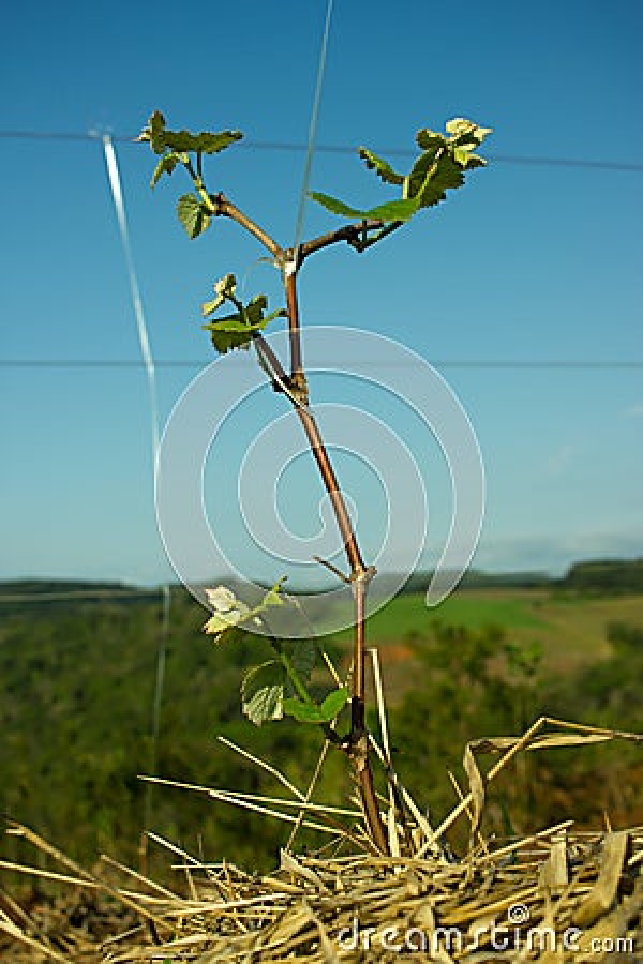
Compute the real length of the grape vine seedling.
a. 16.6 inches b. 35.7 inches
a
